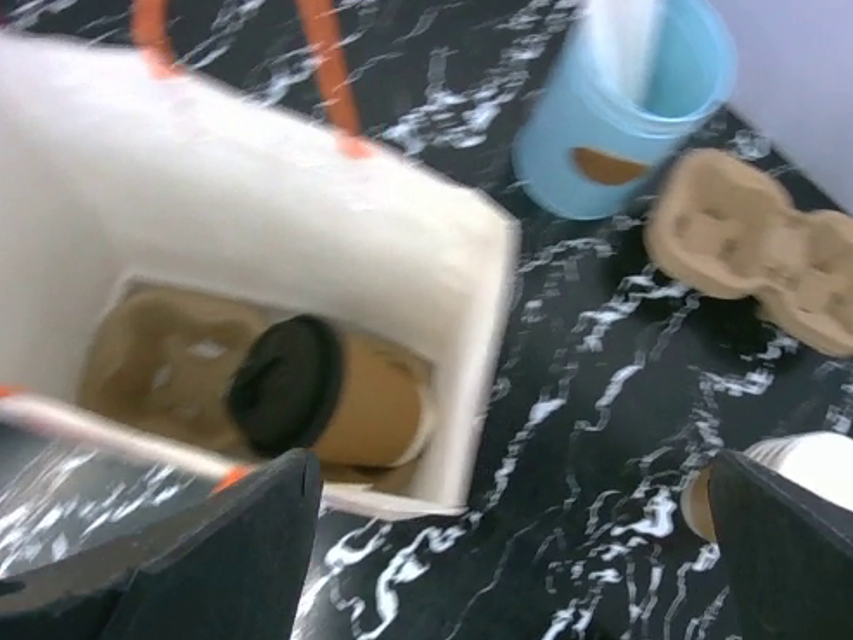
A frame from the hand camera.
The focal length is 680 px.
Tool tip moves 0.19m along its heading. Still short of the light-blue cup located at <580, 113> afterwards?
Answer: yep
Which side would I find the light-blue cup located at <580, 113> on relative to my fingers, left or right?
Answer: right
